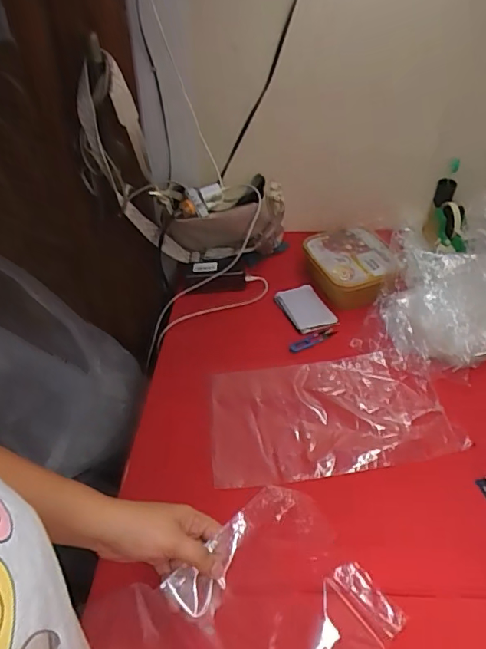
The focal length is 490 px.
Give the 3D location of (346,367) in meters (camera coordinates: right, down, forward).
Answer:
(0.186, 0.078, 0.887)

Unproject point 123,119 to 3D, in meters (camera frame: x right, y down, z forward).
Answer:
(-0.233, -0.398, 0.956)

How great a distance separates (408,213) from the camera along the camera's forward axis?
1.503 metres

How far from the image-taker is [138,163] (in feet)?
3.347

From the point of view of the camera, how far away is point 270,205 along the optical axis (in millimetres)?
1087

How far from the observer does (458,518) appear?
0.661m

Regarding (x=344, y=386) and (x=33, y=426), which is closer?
(x=344, y=386)

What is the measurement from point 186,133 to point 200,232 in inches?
8.27

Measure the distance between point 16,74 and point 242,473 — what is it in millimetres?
853

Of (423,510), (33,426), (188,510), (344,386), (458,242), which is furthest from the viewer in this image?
(458,242)

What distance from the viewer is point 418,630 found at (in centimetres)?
55.1

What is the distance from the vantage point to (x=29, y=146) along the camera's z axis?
3.361 feet

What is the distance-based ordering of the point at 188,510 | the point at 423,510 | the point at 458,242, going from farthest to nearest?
the point at 458,242, the point at 423,510, the point at 188,510

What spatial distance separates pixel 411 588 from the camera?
0.595 meters

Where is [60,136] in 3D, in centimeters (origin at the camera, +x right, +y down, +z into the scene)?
(-36.8, -38.1, 99.6)

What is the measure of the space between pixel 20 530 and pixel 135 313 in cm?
91.8

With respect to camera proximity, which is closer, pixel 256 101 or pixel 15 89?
pixel 15 89

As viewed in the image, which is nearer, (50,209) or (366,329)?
(366,329)

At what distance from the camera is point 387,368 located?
2.855 feet

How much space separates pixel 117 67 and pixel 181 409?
635 millimetres

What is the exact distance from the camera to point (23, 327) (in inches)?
44.83

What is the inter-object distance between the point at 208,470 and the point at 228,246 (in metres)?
0.578

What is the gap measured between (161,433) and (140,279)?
19.43 inches
